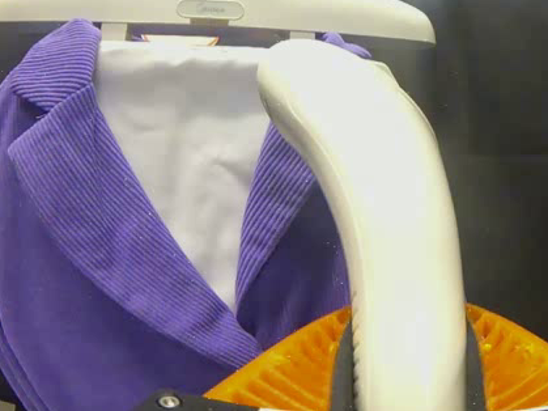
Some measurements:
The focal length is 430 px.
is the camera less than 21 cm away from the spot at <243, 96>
No
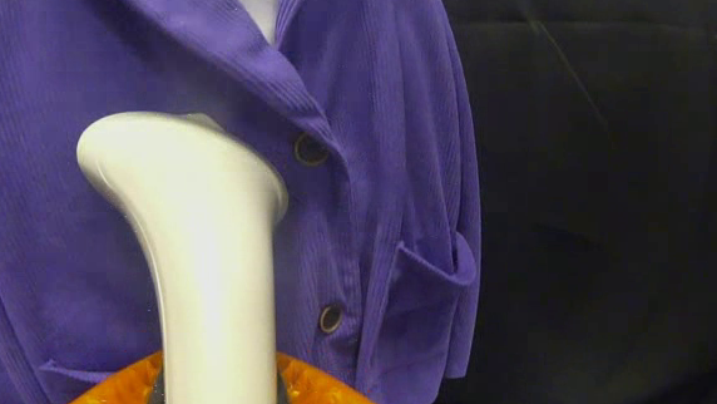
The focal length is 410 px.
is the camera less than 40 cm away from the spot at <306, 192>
Yes
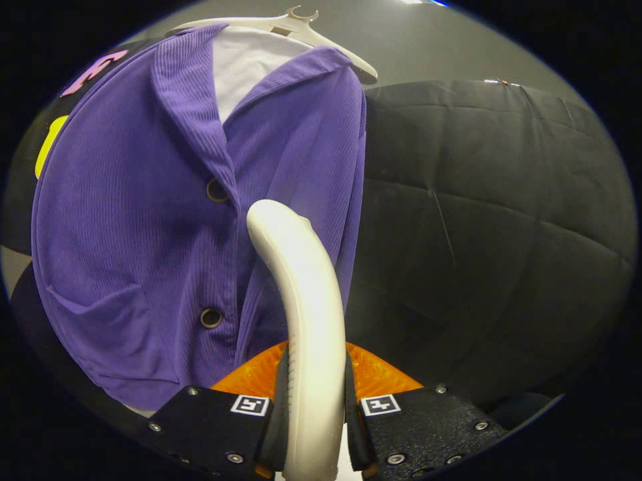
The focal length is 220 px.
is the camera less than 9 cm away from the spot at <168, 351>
No
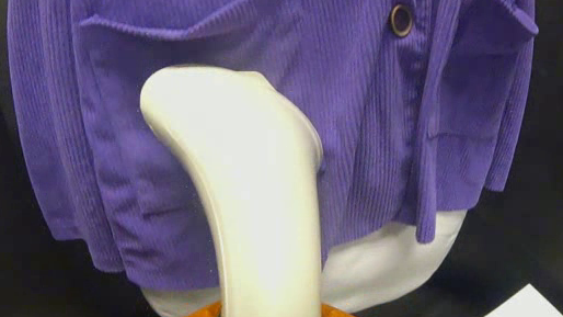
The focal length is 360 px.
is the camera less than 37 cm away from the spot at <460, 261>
No
